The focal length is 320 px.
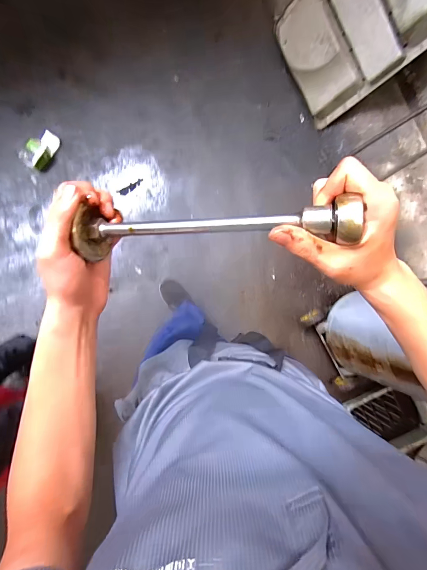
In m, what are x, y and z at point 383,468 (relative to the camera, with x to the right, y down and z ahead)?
(0.139, 0.150, 0.261)

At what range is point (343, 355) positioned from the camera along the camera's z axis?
1.291 meters

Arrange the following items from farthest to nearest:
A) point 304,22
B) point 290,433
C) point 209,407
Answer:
point 304,22
point 209,407
point 290,433

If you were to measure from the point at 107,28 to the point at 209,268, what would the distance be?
1179mm

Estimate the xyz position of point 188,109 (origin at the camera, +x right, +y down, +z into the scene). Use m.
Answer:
(-0.114, -0.805, 1.465)

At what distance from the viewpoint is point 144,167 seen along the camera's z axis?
1.434 m

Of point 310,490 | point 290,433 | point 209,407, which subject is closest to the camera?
point 310,490

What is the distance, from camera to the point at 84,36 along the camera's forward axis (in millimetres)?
1453

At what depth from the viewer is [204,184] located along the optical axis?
4.799 ft

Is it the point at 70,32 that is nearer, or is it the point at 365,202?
the point at 365,202

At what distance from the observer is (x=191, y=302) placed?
133.2 centimetres

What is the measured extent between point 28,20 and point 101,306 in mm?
1715

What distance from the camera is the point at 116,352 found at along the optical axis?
1.383m

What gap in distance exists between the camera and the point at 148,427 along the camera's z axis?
16.44 inches

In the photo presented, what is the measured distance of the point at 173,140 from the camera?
1450 mm

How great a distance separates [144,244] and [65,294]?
1127mm

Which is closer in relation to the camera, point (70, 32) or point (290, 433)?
point (290, 433)

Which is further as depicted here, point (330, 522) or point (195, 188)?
point (195, 188)

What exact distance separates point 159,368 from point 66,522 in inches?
9.55

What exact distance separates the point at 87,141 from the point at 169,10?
2.277 feet

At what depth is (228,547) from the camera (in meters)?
0.209

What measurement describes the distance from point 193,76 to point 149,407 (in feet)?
5.044

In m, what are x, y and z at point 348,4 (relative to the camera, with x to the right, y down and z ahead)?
(0.535, -1.108, 1.260)
